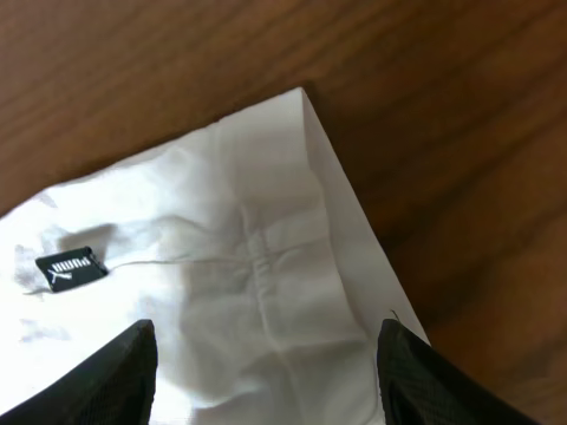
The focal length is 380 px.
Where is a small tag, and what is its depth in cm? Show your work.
Position in the image: (71, 269)
Edges: (43, 276), (98, 263)
Size in the image = √((98 - 43)² + (276 - 263)²) = 57 px
True size ≈ 1.6 cm
Depth = focal length × true size / size in the image = 380 × 1.6 / 57 = 10.7 cm
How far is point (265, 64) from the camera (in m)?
0.117
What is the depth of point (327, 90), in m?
0.111
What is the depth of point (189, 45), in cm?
12.3
